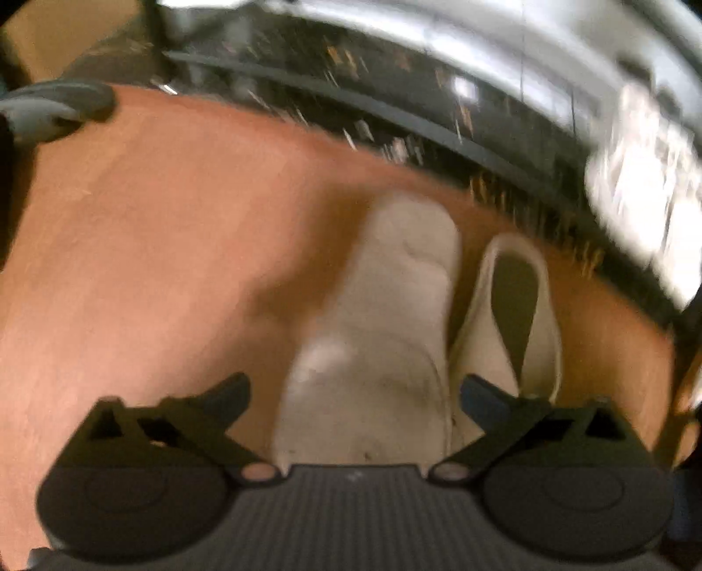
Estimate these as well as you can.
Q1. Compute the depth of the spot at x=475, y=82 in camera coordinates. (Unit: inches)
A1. 14.5 inches

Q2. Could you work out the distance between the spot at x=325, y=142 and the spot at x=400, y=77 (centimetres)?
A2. 16.5 centimetres

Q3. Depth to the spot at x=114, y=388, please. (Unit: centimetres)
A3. 19.9 centimetres

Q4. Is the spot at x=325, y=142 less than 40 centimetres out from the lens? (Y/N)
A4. Y

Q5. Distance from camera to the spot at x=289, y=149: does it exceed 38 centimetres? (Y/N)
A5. N

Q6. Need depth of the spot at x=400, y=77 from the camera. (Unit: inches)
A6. 13.5 inches

